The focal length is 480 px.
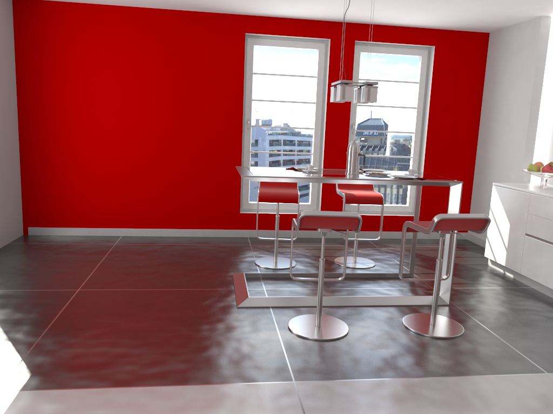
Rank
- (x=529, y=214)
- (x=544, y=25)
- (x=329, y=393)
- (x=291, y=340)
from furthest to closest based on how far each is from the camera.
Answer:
(x=544, y=25)
(x=529, y=214)
(x=291, y=340)
(x=329, y=393)

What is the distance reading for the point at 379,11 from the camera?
16.5ft

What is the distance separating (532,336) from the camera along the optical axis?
3.30m

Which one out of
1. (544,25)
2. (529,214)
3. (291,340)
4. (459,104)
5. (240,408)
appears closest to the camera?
(240,408)

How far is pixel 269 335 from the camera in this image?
315 centimetres

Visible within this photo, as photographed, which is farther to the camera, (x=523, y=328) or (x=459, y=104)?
(x=459, y=104)

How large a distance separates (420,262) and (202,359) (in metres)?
3.04

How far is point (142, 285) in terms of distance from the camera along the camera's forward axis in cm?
401

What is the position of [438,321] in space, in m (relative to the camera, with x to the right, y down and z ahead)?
(1.18, 0.83, 3.47)

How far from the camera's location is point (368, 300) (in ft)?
12.4

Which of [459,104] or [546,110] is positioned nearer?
[546,110]

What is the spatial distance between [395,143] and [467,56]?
53.3 inches

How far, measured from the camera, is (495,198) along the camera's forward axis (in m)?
4.88

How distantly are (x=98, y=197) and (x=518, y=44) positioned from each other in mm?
5058

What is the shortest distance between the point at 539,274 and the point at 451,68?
9.34 ft

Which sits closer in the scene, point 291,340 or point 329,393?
point 329,393

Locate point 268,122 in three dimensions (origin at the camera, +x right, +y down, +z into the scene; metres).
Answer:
(-0.10, -1.03, 5.82)

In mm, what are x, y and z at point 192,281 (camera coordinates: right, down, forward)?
(-728, 649, 4153)

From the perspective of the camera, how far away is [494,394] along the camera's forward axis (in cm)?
255

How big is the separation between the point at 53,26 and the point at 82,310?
3.41m

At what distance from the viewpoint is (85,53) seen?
5.30 metres

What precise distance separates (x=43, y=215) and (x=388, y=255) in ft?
13.0

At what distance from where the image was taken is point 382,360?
286 cm
